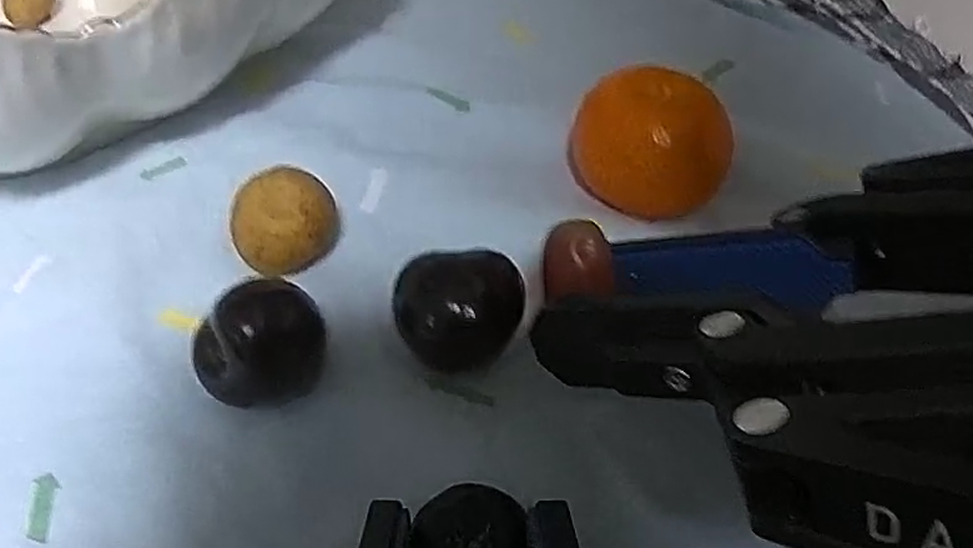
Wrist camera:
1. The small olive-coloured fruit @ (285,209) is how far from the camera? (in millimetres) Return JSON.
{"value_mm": 174}
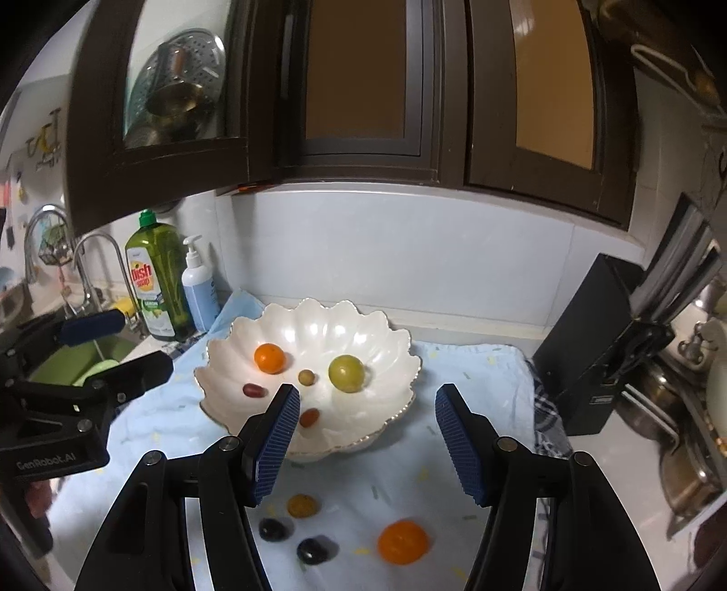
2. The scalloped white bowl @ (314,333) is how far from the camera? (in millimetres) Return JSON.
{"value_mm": 442}
